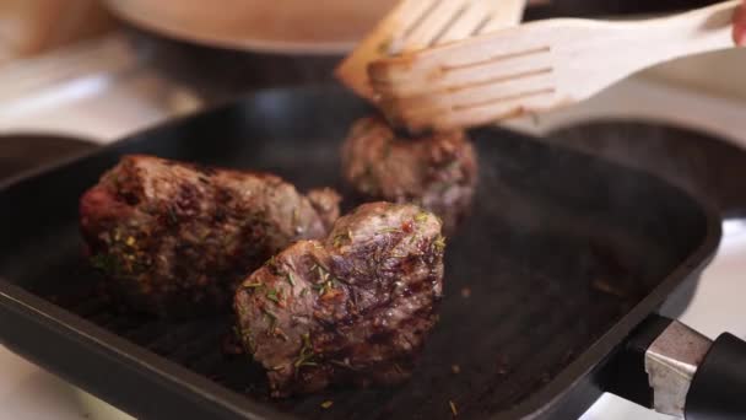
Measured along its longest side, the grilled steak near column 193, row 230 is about 10.0 cm.
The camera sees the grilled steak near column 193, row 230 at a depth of 47.9 cm.
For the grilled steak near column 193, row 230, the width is 5.9 cm.
